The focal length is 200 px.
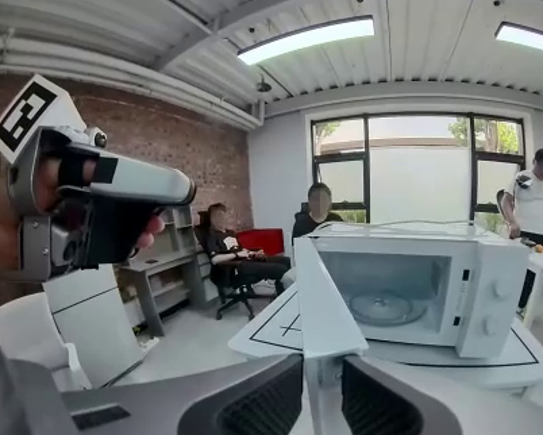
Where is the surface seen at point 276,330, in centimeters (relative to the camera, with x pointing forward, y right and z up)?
(51.0, 0.1, -30.5)

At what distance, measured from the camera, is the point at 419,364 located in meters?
0.271

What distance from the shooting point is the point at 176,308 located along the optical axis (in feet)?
8.080

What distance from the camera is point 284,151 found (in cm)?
364.0

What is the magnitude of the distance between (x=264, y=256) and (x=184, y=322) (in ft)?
3.910

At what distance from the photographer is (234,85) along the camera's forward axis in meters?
2.958

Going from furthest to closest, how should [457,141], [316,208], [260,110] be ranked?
[260,110] > [457,141] > [316,208]

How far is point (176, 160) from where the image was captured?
2.696m

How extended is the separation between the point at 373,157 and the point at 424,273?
311.9 centimetres

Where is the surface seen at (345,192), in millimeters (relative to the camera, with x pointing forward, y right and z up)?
(3381, 1237, 460)

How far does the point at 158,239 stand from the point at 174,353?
132.9cm

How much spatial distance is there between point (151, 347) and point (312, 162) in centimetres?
344.7

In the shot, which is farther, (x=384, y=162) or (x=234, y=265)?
(x=384, y=162)

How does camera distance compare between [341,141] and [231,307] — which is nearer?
[231,307]

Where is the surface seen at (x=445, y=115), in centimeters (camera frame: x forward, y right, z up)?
(240.6, 257.2, 178.3)

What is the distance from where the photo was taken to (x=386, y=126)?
293.6 centimetres

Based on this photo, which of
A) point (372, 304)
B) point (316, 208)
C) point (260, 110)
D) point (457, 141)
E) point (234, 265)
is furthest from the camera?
point (260, 110)

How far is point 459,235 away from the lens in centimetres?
29.9

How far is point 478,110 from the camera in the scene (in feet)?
6.617

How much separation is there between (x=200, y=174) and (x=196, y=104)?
94.5 cm

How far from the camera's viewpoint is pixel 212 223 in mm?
2372

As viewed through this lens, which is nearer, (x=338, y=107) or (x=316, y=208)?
(x=316, y=208)

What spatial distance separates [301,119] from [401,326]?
3635mm
